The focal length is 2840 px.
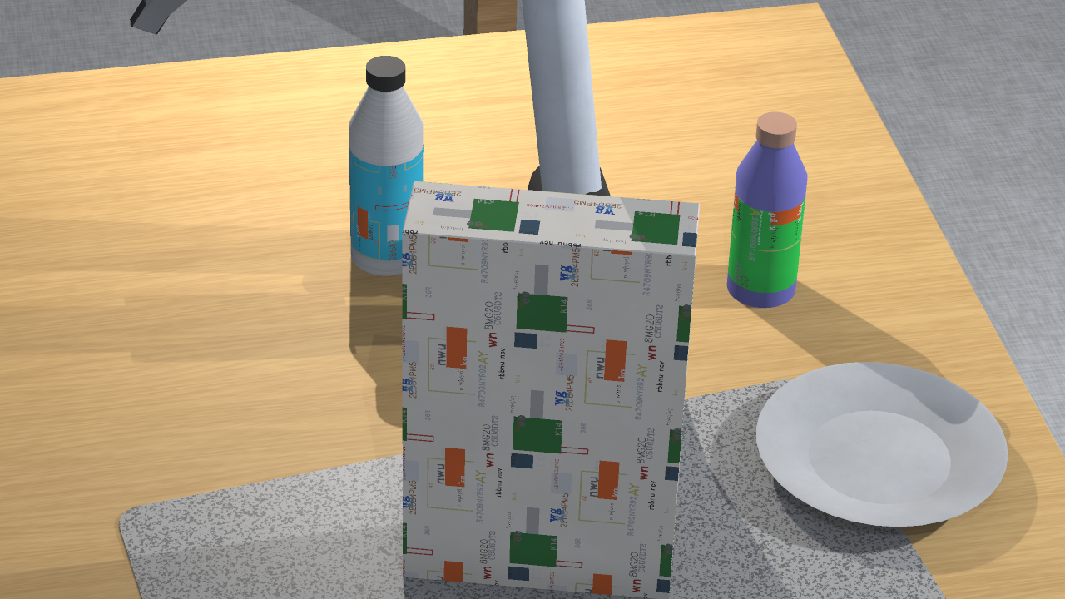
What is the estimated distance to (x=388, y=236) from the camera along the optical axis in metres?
2.22

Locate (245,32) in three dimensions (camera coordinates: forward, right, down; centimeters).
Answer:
(376.2, -37.9, -35.3)

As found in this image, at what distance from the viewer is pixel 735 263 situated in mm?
2211

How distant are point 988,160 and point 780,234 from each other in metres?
1.45

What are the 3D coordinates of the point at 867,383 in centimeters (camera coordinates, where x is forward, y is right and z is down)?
(212.9, 25.1, 6.3)

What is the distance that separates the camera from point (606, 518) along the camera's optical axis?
1917 mm

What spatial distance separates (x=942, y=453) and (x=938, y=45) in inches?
69.95

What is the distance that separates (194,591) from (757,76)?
78.5 centimetres

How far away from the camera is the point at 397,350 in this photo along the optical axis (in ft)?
7.11

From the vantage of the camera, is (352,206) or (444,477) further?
(352,206)

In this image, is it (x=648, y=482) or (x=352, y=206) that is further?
(x=352, y=206)

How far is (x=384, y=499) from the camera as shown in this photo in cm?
203.2

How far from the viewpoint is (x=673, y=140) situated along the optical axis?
2.40m

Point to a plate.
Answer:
[882, 444]

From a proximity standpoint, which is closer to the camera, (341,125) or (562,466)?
(562,466)

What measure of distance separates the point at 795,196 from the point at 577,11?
26.2cm

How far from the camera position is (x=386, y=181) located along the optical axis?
7.167 feet

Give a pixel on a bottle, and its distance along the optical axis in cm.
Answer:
(383, 166), 217.6 cm

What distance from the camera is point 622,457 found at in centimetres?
188.2
